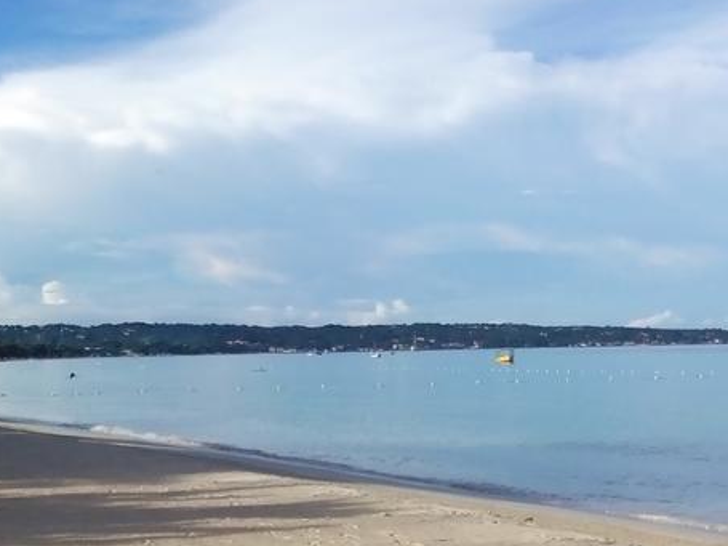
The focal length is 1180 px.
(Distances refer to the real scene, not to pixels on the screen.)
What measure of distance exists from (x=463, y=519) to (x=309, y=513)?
2.01 meters

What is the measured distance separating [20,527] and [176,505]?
130 inches

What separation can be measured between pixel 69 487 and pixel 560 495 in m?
9.22

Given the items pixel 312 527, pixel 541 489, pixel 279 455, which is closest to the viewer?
pixel 312 527

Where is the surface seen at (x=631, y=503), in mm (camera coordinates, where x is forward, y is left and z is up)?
(20819, -4671, -4046)

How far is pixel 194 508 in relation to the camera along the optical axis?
15611mm

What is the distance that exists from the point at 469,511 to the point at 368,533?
330cm

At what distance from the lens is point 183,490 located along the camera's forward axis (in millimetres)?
17950

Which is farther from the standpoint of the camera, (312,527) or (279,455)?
(279,455)

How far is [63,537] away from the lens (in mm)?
12300

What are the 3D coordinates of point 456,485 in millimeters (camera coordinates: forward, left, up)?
(23356, -1824, -4214)

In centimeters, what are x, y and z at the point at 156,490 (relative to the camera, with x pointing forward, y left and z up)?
(1775, 316, -330)

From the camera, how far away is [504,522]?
50.1ft

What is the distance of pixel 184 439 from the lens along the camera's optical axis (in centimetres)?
3503

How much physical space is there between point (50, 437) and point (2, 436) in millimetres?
1193

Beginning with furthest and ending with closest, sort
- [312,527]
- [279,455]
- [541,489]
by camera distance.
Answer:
[279,455] → [541,489] → [312,527]

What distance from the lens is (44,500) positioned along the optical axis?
15.6 m

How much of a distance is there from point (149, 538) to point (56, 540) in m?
1.01

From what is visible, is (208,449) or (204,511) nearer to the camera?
(204,511)

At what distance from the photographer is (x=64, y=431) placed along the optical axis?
3509 centimetres

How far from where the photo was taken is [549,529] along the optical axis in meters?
15.0

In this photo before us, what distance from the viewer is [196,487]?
18640 millimetres

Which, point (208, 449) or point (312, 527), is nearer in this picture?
point (312, 527)
